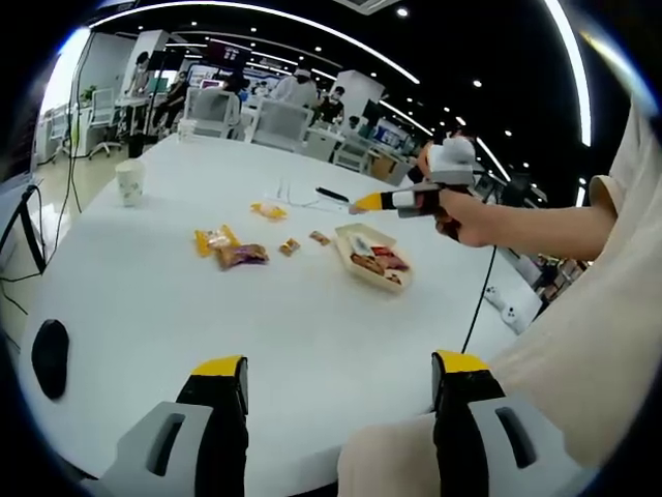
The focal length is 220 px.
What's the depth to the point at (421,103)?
15.1 ft.
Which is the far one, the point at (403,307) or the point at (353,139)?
The point at (353,139).
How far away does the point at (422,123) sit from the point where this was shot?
16.8 ft.
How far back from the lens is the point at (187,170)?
1.6 ft.
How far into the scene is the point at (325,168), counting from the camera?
3.4 ft.
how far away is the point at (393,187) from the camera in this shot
4.5 ft.
